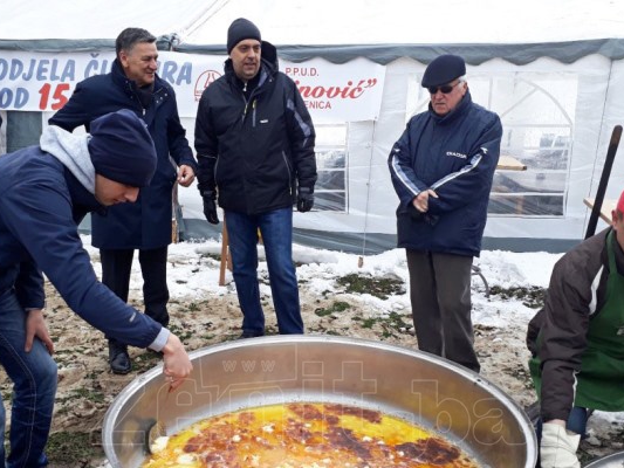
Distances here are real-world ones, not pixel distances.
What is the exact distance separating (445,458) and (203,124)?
2.55m

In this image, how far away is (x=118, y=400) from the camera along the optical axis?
2.20 metres

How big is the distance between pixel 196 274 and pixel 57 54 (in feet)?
10.1

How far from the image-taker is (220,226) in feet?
23.4

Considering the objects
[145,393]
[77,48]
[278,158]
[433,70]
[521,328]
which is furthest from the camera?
[77,48]

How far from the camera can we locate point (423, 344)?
388cm

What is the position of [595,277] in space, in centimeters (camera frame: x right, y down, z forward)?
(107, 17, 236)

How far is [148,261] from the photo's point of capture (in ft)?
12.6

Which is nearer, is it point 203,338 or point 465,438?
point 465,438

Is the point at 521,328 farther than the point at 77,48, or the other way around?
the point at 77,48

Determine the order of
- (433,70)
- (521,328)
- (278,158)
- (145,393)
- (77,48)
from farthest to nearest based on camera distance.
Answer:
(77,48)
(521,328)
(278,158)
(433,70)
(145,393)

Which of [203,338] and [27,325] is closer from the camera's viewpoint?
[27,325]

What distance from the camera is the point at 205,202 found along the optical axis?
4202 mm

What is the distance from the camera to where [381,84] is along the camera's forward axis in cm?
636

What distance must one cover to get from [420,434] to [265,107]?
222 centimetres

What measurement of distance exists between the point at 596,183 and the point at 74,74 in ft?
19.2

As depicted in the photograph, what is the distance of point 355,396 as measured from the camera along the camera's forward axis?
9.82ft

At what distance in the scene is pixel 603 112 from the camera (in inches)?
250

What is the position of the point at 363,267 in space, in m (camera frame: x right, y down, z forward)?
(0.54, 0.35, 6.36)

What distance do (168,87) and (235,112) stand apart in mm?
459

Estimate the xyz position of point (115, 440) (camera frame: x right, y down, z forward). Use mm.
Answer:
(-688, 723, 2079)

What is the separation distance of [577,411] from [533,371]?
9.1 inches

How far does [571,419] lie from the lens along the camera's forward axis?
2.62 m
